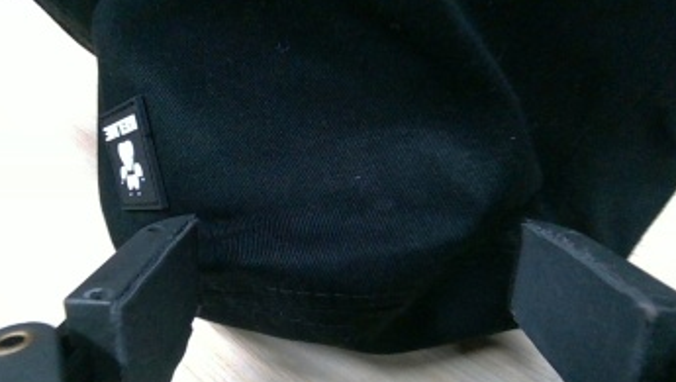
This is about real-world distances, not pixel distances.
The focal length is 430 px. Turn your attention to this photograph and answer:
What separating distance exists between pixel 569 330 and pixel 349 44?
67 mm

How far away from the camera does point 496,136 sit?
97 mm

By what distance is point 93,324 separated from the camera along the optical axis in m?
0.06

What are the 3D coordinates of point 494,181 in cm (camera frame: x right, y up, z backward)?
(3.5, 0.2, -9.7)

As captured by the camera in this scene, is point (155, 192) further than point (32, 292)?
No

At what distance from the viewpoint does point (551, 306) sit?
84mm

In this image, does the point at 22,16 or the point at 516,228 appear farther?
the point at 22,16

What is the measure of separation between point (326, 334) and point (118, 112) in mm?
75

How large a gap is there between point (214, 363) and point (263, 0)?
0.392 ft

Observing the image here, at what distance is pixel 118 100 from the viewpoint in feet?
0.34

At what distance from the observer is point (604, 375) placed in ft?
0.23

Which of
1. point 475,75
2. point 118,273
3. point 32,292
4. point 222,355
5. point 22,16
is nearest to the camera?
point 118,273

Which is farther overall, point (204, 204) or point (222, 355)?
point (222, 355)

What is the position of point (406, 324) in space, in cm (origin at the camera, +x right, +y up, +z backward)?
(1.8, -3.6, -11.5)

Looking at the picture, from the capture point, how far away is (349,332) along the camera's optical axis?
4.71 inches

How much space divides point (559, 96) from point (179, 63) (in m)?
0.09

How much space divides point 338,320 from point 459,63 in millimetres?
68

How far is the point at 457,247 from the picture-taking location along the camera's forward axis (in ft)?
0.33

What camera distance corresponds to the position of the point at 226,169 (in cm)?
10.7

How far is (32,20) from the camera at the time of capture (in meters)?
0.42

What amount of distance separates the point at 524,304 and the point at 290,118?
0.220 ft

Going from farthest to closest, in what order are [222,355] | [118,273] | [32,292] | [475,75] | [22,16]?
[22,16]
[32,292]
[222,355]
[475,75]
[118,273]

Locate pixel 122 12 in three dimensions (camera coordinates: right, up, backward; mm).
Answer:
(-51, 42, -98)
